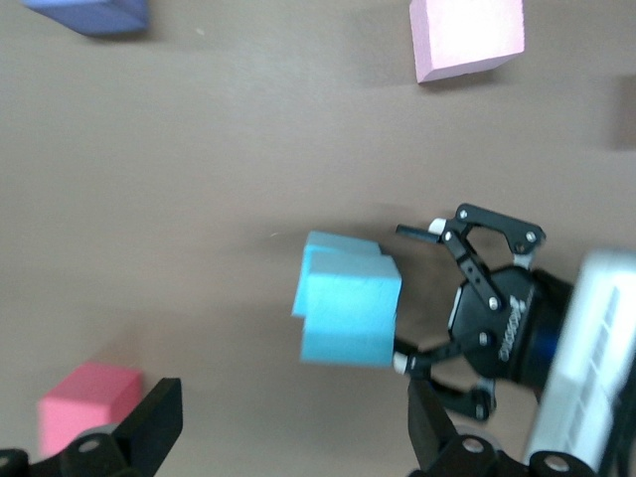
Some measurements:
**For this image, determine the depth of the spot at (596, 178).**
~33.4 centimetres

**Length of the straight line joining the spot at (556, 27) and the spot at (474, 95)?**
~8.1 centimetres

**What distance separates the spot at (16, 79) from the spot at (512, 264)?**
~43.0 centimetres

**Checking: how far is the spot at (416, 393) from my camera right now?**
~13.7 centimetres

**quick q: the spot at (188, 22) under 20 centimetres from the cam?**
no

**I'm trying to tell which is farther from the camera, the spot at (556, 27) or the spot at (512, 264).**
the spot at (556, 27)

